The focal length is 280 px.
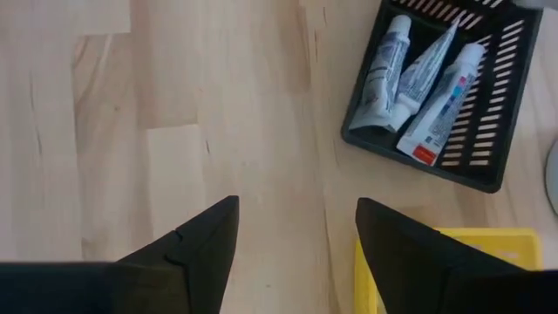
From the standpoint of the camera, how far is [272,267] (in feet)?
0.700

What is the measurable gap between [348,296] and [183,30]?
24.6 centimetres

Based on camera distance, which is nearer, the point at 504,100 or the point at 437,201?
the point at 504,100

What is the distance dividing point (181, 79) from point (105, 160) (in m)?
0.083

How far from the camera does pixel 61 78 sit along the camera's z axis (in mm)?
212

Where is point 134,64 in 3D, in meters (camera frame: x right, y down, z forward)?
(-0.111, -0.073, 0.218)

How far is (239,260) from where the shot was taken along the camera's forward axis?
0.212m

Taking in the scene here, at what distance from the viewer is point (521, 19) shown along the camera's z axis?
202mm

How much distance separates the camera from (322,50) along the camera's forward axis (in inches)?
9.21

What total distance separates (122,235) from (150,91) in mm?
110

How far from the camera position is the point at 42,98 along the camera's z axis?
0.209 m

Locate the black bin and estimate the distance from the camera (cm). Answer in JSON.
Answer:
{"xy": [488, 131], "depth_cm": 20.0}

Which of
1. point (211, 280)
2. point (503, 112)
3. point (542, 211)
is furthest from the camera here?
point (542, 211)

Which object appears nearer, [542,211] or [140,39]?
[140,39]

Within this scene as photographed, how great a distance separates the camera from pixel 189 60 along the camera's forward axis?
8.76 inches

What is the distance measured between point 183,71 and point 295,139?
4.05 inches

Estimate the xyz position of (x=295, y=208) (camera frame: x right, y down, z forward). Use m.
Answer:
(0.014, 0.039, 0.219)

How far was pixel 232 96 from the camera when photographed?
0.732ft
